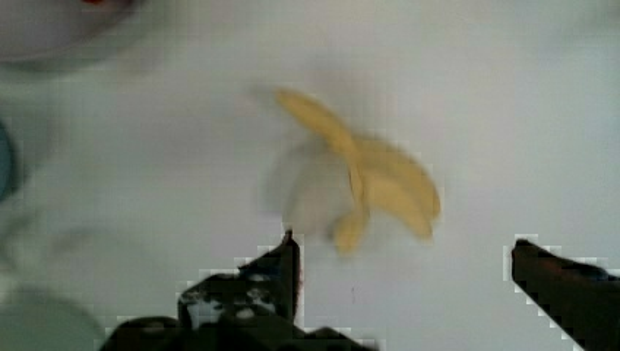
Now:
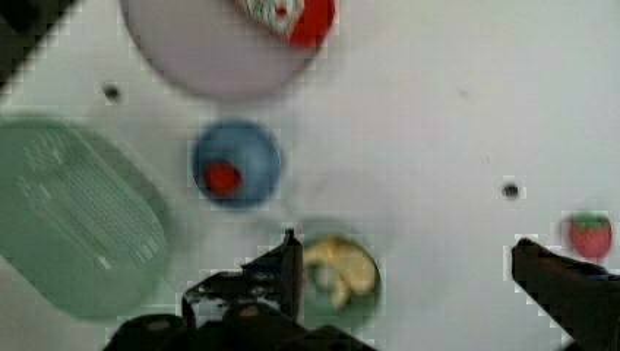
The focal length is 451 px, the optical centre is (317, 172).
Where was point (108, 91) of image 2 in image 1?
out of view
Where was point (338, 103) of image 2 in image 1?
out of view
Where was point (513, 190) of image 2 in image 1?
out of view
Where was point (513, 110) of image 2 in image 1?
out of view
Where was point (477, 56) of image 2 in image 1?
out of view
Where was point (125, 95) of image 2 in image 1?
out of view
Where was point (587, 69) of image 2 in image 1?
out of view
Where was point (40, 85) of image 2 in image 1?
out of view
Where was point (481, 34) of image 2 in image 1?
out of view
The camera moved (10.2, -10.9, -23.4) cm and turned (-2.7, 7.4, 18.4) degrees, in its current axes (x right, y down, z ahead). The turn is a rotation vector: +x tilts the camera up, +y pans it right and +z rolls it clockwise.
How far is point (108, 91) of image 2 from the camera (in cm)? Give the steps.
Same point in image 1: out of view, so can't triangulate
Depth by eye ≈ 54.5 cm
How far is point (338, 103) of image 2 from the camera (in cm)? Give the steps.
Same point in image 1: out of view, so can't triangulate
Depth by eye ≈ 56.5 cm
